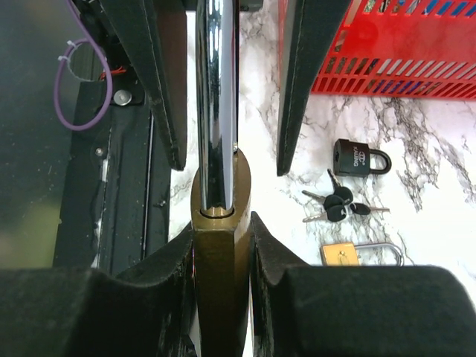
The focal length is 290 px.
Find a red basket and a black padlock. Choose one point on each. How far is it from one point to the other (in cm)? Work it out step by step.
Red basket: pixel (410, 48), depth: about 37.2 cm
Black padlock: pixel (351, 155), depth: about 44.0 cm
Difference in the image plane: about 14.3 cm
Depth difference = 44.0 - 37.2 = 6.8 cm
Straight-line distance = sqrt(difference in the image plane^2 + depth difference^2) = sqrt(14.3^2 + 6.8^2) = 15.8 cm
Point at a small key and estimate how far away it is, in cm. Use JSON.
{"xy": [359, 208], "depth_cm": 42.9}
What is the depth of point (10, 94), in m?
0.495
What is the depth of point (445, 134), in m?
0.485
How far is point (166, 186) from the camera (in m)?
0.451
